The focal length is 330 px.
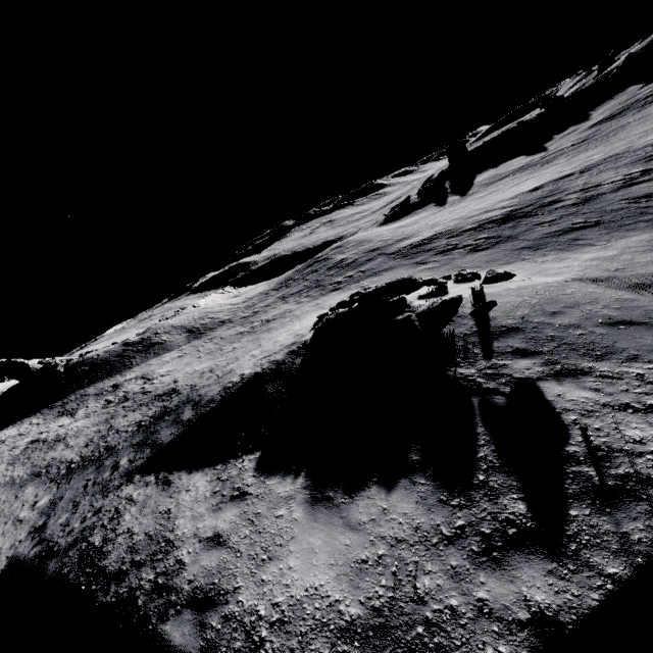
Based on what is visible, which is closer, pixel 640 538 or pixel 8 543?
pixel 640 538

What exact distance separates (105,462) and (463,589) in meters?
14.6

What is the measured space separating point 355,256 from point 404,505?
23148 millimetres

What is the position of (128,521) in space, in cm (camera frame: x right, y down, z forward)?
(-521, 513, 858)

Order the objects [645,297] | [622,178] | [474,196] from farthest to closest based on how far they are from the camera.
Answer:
[474,196]
[622,178]
[645,297]

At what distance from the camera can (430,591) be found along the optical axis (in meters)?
4.44

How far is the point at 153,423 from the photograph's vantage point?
15.1 metres

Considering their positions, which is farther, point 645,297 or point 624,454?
point 645,297

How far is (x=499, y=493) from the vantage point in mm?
5160

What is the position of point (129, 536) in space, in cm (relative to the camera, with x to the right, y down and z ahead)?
(-481, 511, 796)

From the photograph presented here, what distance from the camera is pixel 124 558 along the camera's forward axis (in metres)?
7.35

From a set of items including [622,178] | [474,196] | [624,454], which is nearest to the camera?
[624,454]

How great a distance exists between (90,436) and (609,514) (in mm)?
22452

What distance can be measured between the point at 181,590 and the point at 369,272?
18251 mm

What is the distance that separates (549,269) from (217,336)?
23.4 metres

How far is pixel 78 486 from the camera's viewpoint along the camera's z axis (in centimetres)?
1300

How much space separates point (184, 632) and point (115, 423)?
53.0 feet

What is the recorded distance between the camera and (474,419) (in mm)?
6512

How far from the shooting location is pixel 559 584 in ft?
12.9

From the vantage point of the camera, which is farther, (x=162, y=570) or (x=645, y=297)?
(x=645, y=297)

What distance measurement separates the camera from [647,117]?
84.7 ft

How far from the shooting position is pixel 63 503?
483 inches

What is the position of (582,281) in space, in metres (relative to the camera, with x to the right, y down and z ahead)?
(7.81, -1.39, 9.98)
